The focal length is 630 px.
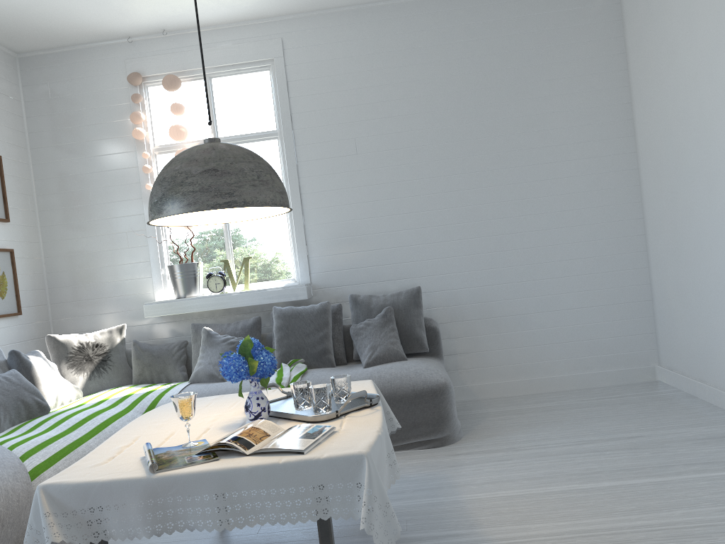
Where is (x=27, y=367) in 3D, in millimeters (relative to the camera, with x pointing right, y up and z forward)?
(-2371, -599, 4450)

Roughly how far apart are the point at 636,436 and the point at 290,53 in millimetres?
4296

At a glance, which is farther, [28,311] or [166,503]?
[28,311]

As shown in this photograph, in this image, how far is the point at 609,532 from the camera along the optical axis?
2.82m

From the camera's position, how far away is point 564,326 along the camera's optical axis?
224 inches

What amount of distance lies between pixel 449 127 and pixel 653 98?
5.53 ft

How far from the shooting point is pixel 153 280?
589cm

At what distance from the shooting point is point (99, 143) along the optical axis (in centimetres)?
589

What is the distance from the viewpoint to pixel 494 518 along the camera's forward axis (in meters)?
3.11

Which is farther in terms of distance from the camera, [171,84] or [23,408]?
[171,84]

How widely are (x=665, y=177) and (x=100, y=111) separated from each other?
5.02 meters

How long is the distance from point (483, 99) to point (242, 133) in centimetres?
225

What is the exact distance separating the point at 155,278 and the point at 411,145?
2683mm

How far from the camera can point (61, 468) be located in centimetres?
337

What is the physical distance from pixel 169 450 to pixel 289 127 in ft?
13.2

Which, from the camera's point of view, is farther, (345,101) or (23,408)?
(345,101)

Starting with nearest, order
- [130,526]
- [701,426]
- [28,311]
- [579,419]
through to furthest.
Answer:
[130,526], [701,426], [579,419], [28,311]

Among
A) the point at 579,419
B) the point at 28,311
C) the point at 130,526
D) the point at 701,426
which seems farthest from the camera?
the point at 28,311

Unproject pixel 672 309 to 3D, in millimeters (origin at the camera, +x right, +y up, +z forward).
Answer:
(2586, -221, 5241)

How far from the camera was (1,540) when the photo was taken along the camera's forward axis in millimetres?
2770

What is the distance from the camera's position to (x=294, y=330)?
5.20 meters

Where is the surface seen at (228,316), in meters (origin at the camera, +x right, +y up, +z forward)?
(-1.25, -0.31, 5.87)

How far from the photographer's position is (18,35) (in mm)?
5487
